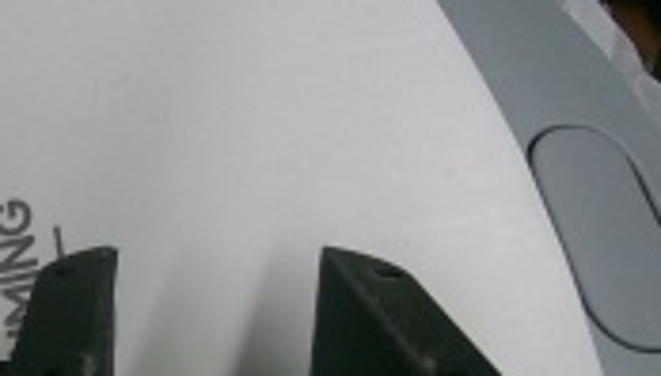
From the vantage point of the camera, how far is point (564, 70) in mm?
167

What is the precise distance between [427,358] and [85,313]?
3.4 centimetres

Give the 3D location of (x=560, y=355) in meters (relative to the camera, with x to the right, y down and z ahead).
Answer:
(0.033, 0.025, 0.132)

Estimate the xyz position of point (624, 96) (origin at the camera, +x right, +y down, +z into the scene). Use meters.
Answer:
(0.053, -0.016, 0.170)

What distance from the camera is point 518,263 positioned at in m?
0.14

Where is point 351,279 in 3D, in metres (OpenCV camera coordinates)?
(0.002, 0.010, 0.094)

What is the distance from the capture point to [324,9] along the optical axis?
0.16 meters

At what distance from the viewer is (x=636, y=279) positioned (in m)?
0.15

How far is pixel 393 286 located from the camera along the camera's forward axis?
0.09 m

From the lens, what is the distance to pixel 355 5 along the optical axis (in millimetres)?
159

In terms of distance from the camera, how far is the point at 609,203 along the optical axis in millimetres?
153

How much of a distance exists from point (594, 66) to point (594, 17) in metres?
0.02

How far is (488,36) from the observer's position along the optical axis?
16.6cm

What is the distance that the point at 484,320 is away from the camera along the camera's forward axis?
12.0 centimetres
